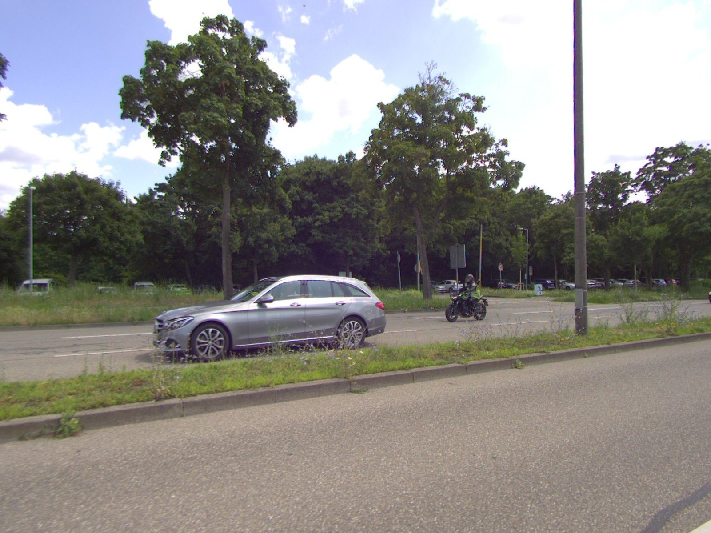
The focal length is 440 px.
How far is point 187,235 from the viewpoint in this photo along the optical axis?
39.0 m

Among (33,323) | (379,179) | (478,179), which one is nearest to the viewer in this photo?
(33,323)

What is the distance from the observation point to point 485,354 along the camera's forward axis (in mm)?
6999

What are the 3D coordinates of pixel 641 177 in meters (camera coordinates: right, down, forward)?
(29.55, -8.84, 47.15)

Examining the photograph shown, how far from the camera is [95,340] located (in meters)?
9.86

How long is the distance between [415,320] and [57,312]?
11948mm

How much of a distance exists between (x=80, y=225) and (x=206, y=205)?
10967 millimetres

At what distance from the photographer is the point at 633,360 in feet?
25.0

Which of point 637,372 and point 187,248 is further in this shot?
point 187,248

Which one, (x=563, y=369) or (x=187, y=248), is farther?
(x=187, y=248)

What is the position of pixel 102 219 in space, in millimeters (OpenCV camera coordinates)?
(-18244, -3278, 30601)

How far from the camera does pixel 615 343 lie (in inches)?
347

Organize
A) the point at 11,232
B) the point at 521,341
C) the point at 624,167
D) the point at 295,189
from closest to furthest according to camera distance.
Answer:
the point at 521,341 < the point at 11,232 < the point at 295,189 < the point at 624,167

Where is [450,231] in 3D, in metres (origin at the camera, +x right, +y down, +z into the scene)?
(10.86, -3.89, 51.27)

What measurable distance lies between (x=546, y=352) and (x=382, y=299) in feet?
10.5

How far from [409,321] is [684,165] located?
4858 centimetres

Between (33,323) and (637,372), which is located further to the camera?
(33,323)

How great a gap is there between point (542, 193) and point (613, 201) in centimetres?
1150

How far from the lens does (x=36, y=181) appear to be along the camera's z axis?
28.2 meters

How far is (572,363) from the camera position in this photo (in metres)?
7.29

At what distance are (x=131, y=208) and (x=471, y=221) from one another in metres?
37.9

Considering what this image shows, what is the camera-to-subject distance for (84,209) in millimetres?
29201

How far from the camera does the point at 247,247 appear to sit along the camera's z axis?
124 feet
